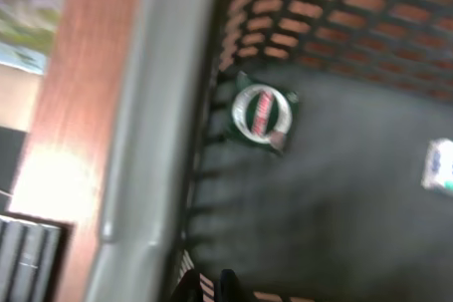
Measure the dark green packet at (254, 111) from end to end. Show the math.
Physical span ≈ 6.1 cm
Edges: (232, 104), (291, 124)
Apparent span = sqrt((291 - 232)^2 + (124 - 104)^2) = 62 px
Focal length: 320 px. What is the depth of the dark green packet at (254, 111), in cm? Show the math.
Distance from the camera = focal length * physical span / apparent span = 320 * 6.1 / 62 = 31.5 cm
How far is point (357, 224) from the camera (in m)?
0.329
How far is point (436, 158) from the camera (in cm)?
33.9
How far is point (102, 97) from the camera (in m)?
0.340
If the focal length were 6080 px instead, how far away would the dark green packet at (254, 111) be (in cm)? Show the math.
Distance from the camera = focal length * physical span / apparent span = 6080 * 6.1 / 62 = 598.2 cm
